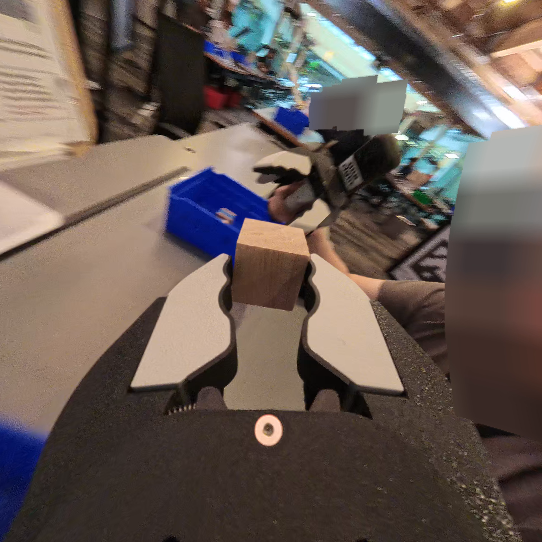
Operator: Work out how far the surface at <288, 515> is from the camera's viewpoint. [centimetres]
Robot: 3.9 centimetres
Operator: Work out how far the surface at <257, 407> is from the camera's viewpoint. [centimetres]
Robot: 34.7 centimetres
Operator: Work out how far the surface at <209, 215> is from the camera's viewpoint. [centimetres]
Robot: 44.7 centimetres
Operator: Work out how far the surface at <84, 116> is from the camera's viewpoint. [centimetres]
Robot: 33.3 centimetres
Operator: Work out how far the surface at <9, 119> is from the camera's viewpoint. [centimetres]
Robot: 24.9 centimetres
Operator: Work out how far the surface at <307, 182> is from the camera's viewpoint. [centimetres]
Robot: 32.0 centimetres
